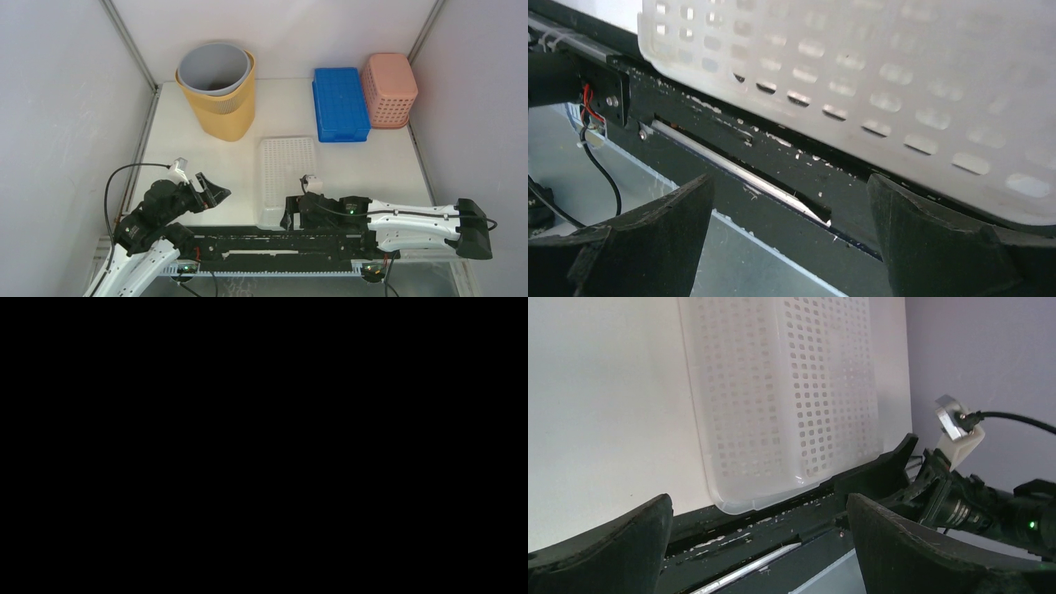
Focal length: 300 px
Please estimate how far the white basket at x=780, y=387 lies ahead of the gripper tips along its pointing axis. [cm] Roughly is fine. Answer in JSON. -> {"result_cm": 15}
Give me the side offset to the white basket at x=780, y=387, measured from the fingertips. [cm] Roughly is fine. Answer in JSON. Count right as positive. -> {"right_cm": 2}
